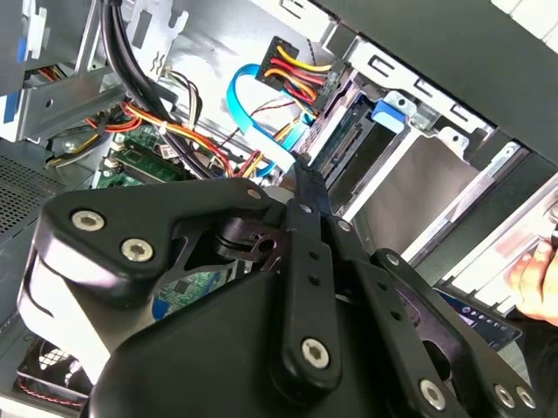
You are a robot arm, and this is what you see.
<question>Could you estimate how far point (305, 52) is from the camera (cm)?</question>
<answer>30.9cm</answer>
<question>How far does the camera sit from point (48, 115) (cm)?</question>
<answer>20.9cm</answer>
<question>Which object has the greater depth, point (504, 395) or point (423, 338)?</question>
<answer>Point (423, 338)</answer>
<question>Find the distance between point (302, 84) and the camera. Report lengths in cm.</question>
<answer>16.2cm</answer>
